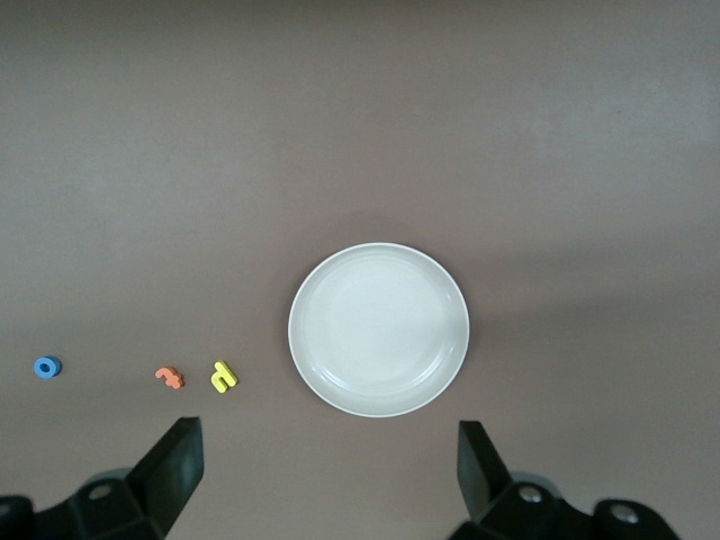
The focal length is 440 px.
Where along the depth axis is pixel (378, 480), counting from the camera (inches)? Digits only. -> 20.8
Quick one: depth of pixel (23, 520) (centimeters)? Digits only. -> 9.7
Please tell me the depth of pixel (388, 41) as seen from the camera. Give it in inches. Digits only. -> 17.8
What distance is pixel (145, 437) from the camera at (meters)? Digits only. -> 0.519
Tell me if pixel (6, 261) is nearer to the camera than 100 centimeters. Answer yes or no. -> yes
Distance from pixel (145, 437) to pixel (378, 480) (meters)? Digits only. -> 0.286
